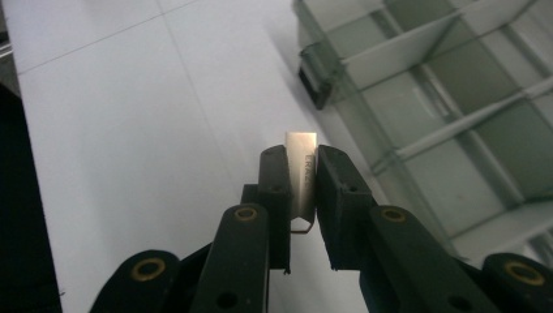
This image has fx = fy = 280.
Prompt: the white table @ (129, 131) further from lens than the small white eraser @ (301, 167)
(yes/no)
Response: Yes.

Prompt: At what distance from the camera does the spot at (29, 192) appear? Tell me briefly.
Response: About 172mm.

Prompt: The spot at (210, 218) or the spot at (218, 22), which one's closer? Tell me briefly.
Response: Going with the spot at (210, 218).

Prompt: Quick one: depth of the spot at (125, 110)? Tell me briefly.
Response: About 178mm from the camera.

